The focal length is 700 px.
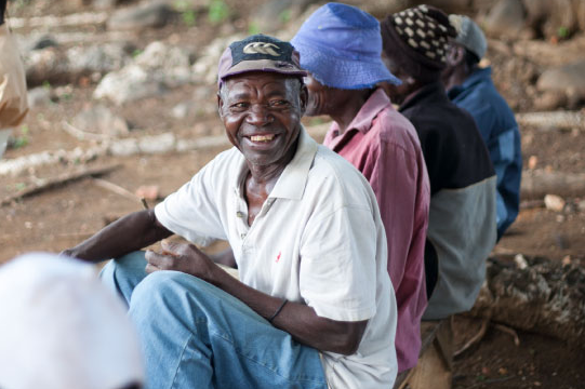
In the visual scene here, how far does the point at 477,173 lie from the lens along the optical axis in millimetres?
2778

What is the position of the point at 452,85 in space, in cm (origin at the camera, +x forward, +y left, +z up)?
(370, -84, 57)

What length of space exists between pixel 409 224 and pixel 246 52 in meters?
0.80

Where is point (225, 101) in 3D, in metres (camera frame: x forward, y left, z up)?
(2.15, 0.20, 0.28)

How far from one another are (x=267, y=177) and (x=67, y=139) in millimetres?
5575

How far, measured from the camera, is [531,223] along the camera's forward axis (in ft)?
15.9

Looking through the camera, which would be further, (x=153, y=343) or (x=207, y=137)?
(x=207, y=137)

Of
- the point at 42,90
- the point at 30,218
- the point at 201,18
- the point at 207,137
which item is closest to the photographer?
the point at 30,218

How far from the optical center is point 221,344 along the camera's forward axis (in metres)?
1.98

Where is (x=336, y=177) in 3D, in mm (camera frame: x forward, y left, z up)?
(1975, -125, 47)

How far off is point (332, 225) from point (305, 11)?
326 inches

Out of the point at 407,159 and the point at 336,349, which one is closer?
the point at 336,349

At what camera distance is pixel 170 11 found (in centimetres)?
1140

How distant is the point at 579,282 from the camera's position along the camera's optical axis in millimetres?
3654

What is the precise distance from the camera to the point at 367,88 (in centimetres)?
260

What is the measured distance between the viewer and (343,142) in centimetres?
261

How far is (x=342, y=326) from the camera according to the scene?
1.94 metres

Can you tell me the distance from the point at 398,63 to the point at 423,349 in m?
1.15

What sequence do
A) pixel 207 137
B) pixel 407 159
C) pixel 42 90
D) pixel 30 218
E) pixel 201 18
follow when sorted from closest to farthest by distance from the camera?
pixel 407 159
pixel 30 218
pixel 207 137
pixel 42 90
pixel 201 18

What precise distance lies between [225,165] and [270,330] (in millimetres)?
606

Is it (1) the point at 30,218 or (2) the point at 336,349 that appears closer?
(2) the point at 336,349

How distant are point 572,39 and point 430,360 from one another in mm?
6727

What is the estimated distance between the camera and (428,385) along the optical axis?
3031 mm
